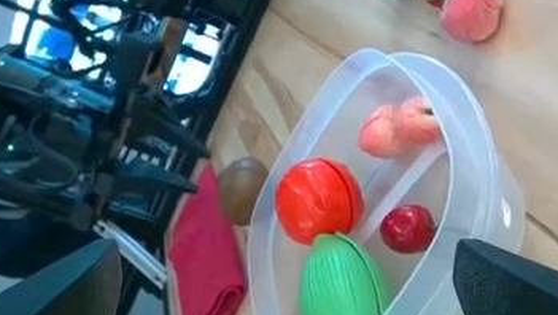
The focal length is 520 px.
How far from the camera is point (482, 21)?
0.283 m

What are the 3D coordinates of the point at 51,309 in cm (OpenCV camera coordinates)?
(-3.3, 2.2, 7.3)

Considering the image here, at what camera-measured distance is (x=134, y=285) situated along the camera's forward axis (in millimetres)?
849

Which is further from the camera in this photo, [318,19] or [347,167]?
[318,19]

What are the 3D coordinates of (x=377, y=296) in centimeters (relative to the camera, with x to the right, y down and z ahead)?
(4.7, 6.6, 24.9)

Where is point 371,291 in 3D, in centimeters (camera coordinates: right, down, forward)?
(4.4, 6.5, 25.0)

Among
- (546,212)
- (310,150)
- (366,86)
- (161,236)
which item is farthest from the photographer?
(161,236)

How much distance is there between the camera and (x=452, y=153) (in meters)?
0.211

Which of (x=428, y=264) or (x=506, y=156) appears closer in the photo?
(x=428, y=264)

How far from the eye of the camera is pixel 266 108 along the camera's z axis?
1.881ft

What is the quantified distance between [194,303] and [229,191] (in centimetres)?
14.0

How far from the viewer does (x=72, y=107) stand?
15.90 inches

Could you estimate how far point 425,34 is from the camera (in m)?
0.349

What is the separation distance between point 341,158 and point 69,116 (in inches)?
8.21

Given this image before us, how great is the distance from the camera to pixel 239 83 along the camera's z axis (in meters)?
0.699

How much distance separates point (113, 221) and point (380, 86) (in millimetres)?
580

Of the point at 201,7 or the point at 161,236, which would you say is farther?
the point at 161,236

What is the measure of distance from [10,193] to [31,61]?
117 mm

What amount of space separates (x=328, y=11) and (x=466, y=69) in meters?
0.233

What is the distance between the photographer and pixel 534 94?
0.823 feet

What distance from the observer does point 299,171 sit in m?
0.320

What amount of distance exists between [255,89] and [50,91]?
0.267 m

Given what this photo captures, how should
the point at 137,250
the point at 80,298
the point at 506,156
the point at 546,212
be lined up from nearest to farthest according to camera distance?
1. the point at 80,298
2. the point at 546,212
3. the point at 506,156
4. the point at 137,250
